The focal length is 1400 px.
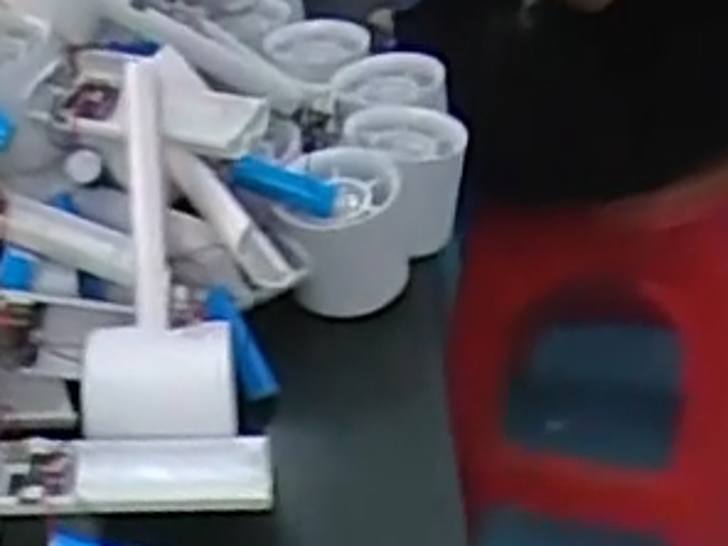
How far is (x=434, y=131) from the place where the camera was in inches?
27.31

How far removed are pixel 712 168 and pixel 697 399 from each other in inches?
10.81

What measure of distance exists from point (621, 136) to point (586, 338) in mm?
231

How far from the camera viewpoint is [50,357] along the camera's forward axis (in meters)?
0.56

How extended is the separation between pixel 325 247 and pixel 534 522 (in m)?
0.92

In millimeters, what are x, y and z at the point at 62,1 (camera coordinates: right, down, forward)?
(-150, -137, 687)

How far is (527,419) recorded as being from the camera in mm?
1650

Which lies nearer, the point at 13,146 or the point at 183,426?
the point at 183,426

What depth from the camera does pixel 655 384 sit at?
1679mm

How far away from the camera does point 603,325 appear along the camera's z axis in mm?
1570

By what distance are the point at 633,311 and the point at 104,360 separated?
1.05 m

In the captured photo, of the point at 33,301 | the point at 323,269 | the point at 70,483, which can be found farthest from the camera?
the point at 323,269

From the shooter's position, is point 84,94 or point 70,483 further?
point 84,94

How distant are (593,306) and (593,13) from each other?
0.35m

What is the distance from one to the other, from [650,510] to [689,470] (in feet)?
0.19

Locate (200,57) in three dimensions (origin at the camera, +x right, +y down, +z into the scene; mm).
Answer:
(-75, -100, 645)

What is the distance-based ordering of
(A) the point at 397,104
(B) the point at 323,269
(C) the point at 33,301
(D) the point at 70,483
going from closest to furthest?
(D) the point at 70,483, (C) the point at 33,301, (B) the point at 323,269, (A) the point at 397,104

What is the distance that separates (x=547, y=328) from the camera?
4.978ft

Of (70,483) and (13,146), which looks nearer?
(70,483)

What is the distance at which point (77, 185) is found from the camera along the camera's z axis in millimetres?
605

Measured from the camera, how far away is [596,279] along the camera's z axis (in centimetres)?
144.0

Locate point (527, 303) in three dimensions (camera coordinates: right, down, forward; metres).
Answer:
(0.159, 0.030, 1.450)

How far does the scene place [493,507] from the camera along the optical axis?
1473 millimetres
